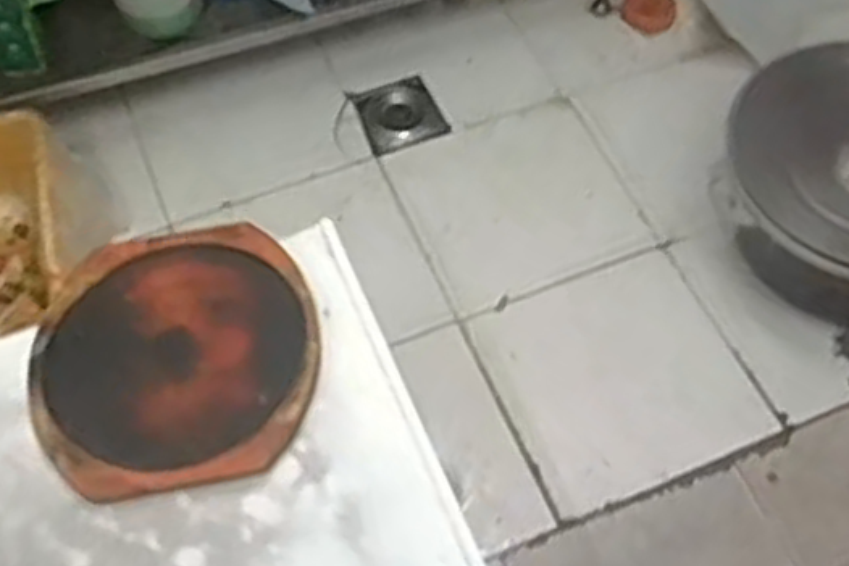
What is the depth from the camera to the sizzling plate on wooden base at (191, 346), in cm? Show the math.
Edge pixels: (27, 362), (321, 362)
Physical span parallel to the image plane: about 22.6 cm
Span in pixels = 321 - 27 = 294 px
Focal length: about 1080 px
Distance = focal length * physical span / span in pixels = 1080 * 22.6 / 294 = 83.0 cm
